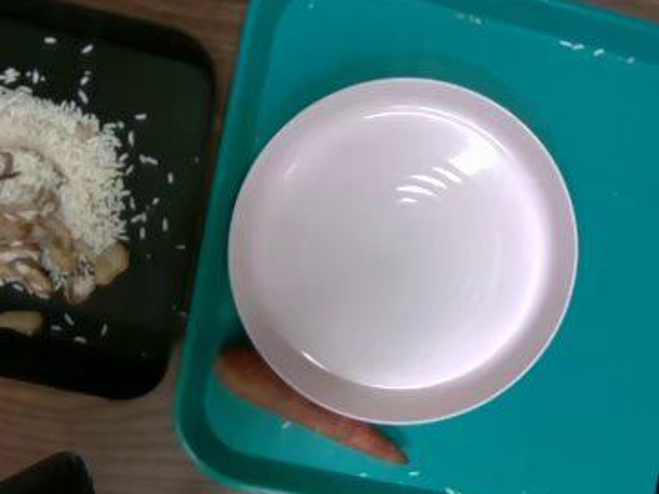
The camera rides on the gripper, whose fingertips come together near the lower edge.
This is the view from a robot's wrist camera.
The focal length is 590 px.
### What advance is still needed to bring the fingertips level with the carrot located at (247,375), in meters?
Depth-wise, along the approach, the carrot located at (247,375) lies in front of the fingers by 0.194m.

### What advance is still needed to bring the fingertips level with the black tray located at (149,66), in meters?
Depth-wise, along the approach, the black tray located at (149,66) lies in front of the fingers by 0.256m.

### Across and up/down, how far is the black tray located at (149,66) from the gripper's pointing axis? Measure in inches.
The sideways and vertical offset from the gripper's axis to the black tray located at (149,66) is 4.7in to the left and 1.4in up.

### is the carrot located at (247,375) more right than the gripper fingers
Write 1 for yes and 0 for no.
0

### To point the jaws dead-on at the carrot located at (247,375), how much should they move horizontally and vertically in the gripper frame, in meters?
In gripper coordinates, pointing the fingers straight at the carrot located at (247,375) calls for a shift of 0.069m to the left and 0.116m down.

